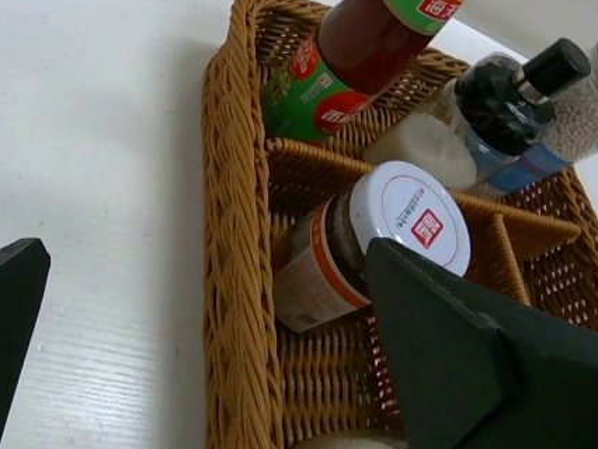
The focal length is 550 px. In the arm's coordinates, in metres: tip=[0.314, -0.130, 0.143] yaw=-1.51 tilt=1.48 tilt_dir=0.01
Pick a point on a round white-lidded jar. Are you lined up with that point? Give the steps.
Round white-lidded jar: pixel (397, 202)
Going straight down, the gripper lands at: (75, 370)
Offset right in the picture ≈ 0.105 m
Offset up in the picture ≈ 0.060 m
Picture right, in the arm's axes = (cos(yaw), sin(yaw)) = (cos(-1.51), sin(-1.51)) = (0.061, -0.998)
Picture up, in the arm's axes = (-sin(yaw), cos(yaw)) = (0.998, 0.061)
Move = offset right × picture right + offset up × picture up = 0.105 × (0.061, -0.998) + 0.060 × (0.998, 0.061) = (0.066, -0.101) m
Goal = tip + move = (0.314, -0.130) + (0.066, -0.101) = (0.380, -0.231) m
Length of the move = √(0.066² + (-0.101)²) = 0.121 m
Lined up (within 0.02 m)? 0.121 ≥ 0.02, so no
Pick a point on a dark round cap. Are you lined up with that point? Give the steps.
Dark round cap: pixel (560, 66)
Going straight down, the gripper lands at: (75, 370)
Offset right in the picture ≈ 0.194 m
Offset up in the picture ≈ 0.144 m
Picture right, in the arm's axes = (cos(yaw), sin(yaw)) = (cos(-1.51), sin(-1.51)) = (0.061, -0.998)
Picture up, in the arm's axes = (-sin(yaw), cos(yaw)) = (0.998, 0.061)
Move = offset right × picture right + offset up × picture up = 0.194 × (0.061, -0.998) + 0.144 × (0.998, 0.061) = (0.156, -0.185) m
Goal = tip + move = (0.314, -0.130) + (0.156, -0.185) = (0.470, -0.315) m
Length of the move = √(0.156² + (-0.185)²) = 0.242 m
Lined up (within 0.02 m)? 0.242 ≥ 0.02, so no
